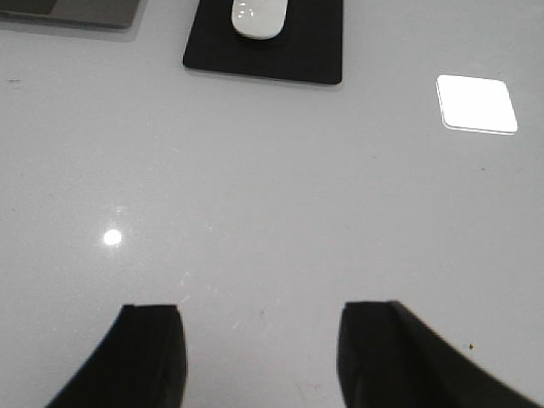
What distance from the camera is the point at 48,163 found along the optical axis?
427 millimetres

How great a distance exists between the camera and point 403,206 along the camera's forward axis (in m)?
0.436

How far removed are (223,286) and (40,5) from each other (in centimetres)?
37.9

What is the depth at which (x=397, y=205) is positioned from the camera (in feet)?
1.430

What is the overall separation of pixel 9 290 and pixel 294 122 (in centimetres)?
28.0

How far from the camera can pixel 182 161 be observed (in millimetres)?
442

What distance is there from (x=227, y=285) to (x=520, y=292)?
0.224 metres

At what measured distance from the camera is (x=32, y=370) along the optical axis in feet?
1.083

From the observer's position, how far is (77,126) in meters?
0.455

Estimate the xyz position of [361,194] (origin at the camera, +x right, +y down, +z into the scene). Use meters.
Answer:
(0.077, -0.008, 0.439)

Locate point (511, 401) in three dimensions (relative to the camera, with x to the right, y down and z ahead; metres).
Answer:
(0.036, 0.030, 0.078)

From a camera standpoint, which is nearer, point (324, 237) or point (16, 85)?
point (324, 237)

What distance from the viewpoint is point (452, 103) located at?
516 mm

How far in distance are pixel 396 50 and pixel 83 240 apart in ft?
1.247

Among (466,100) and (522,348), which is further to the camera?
(466,100)

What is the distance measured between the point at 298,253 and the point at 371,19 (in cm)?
32.5

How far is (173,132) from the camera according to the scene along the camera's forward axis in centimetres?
46.1

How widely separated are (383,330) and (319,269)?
0.291 metres

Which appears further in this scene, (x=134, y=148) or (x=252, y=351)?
(x=134, y=148)

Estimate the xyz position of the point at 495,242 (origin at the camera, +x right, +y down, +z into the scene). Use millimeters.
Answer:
(181, 31, 423)

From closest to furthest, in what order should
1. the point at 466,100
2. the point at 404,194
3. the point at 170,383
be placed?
the point at 170,383, the point at 404,194, the point at 466,100

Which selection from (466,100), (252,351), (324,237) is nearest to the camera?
(252,351)

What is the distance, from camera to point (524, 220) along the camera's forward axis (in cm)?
43.9
